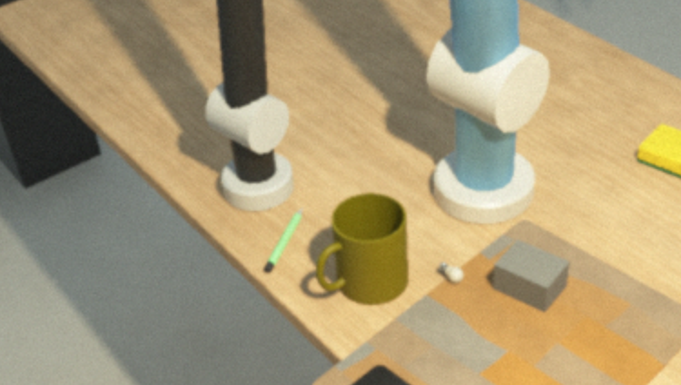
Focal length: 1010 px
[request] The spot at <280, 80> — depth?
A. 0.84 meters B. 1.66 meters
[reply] B
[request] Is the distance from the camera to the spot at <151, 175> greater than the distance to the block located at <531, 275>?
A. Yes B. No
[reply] A
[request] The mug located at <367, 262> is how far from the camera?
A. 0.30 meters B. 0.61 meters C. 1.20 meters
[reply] C
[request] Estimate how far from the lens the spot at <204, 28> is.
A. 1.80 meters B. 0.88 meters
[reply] A
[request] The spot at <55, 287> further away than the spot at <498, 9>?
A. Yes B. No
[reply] A
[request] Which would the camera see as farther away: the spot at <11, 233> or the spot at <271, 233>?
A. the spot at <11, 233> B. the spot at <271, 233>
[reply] A
